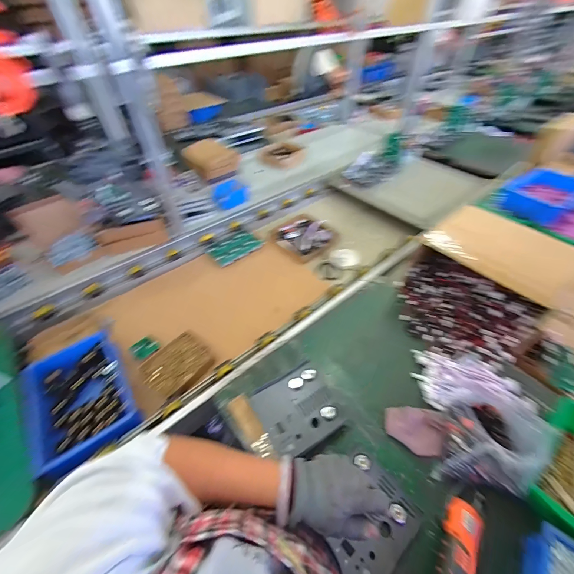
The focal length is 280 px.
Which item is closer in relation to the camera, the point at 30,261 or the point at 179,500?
the point at 179,500

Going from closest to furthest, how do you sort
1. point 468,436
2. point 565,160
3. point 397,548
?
point 397,548 < point 468,436 < point 565,160

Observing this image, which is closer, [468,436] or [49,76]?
[468,436]

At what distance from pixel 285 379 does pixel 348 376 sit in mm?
201

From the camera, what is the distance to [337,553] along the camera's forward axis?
46.6cm

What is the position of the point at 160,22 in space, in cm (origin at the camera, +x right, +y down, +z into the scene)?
(-47.4, -98.8, 103.2)

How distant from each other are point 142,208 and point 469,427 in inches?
45.83

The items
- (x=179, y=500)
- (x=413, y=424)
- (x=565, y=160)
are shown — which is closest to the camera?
(x=179, y=500)

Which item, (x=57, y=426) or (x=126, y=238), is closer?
(x=57, y=426)

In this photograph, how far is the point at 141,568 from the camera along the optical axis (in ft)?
0.596

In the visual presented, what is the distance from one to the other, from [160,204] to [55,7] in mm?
704

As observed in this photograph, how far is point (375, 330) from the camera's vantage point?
2.698ft

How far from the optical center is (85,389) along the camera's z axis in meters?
0.755

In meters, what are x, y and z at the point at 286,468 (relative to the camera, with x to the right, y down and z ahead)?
(0.000, 0.216, 0.329)

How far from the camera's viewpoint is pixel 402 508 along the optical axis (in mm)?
506

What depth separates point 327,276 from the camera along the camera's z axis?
1.074 meters

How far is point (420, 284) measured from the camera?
869 millimetres

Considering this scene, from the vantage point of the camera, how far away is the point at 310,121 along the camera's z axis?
7.494 ft

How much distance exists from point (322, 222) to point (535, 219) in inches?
30.31

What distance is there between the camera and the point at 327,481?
0.322 metres

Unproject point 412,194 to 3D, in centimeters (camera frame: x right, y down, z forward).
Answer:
(60.1, -44.5, 132.2)

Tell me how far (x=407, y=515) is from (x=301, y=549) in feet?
1.096

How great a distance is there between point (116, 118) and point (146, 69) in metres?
0.494
